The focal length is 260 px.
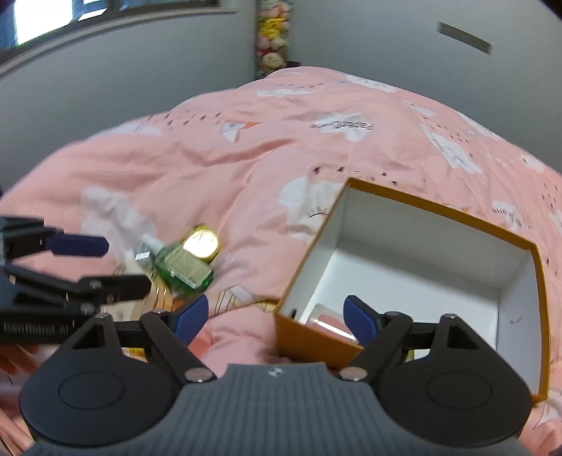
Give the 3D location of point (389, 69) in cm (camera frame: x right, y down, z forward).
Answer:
(87.2, -129.1, 160.7)

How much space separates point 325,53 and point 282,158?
1.903 meters

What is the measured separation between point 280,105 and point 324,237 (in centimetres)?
56.9

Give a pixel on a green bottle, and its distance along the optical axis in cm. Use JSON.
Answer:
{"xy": [183, 265], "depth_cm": 33.7}

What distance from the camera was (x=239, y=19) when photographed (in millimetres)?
1495

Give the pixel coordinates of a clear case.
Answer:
(328, 321)

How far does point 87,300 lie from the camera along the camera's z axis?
0.113m

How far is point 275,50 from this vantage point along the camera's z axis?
1801 millimetres

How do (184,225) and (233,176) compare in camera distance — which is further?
(233,176)

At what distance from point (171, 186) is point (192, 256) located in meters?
0.128

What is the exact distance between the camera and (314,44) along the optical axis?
173.9cm

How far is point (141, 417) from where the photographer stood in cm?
3.9

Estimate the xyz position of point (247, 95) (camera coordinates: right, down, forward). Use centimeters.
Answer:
(-9.3, -45.7, 76.6)

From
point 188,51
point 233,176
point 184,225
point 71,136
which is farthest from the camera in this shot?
point 188,51

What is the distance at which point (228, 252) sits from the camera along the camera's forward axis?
0.367m

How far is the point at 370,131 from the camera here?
0.602 metres

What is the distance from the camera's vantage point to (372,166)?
54.4cm

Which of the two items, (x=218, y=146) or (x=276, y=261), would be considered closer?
(x=276, y=261)

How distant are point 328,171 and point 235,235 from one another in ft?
0.645

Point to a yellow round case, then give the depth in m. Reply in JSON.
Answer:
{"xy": [202, 242], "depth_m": 0.377}
